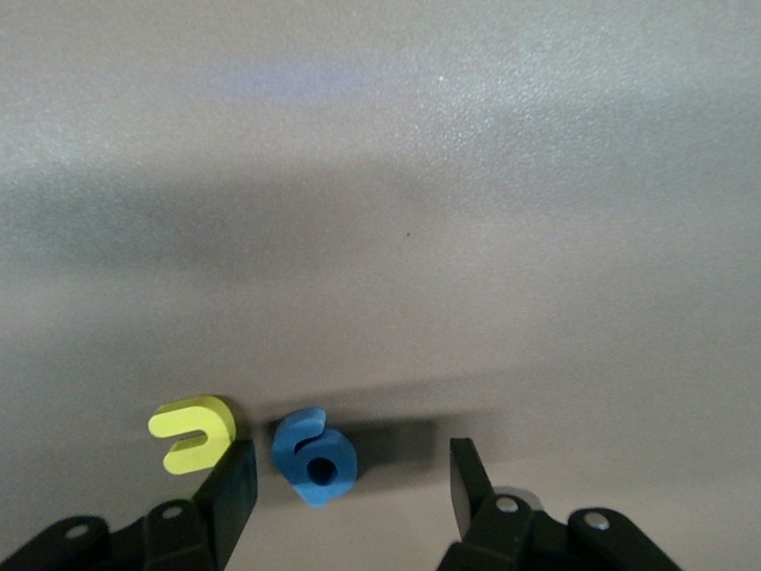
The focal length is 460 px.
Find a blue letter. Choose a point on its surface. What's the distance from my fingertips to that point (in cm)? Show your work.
Where the fingertips would meet: at (352, 455), depth ≈ 16.4 cm
Blue letter: at (314, 455), depth ≈ 15.5 cm
Ahead = object depth - fingertip depth = 15.5 - 16.4 = -0.9 cm
Right of the fingertips ≈ -1.2 cm
Down from the fingertips ≈ -0.3 cm
Total distance = sqrt(ahead^2 + right^2 + down^2) = sqrt((-0.9)^2 + (-1.2)^2 + (-0.3)^2) = 1.5 cm
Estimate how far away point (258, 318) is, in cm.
14.9
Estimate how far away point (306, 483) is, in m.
0.158
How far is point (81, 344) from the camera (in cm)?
14.8
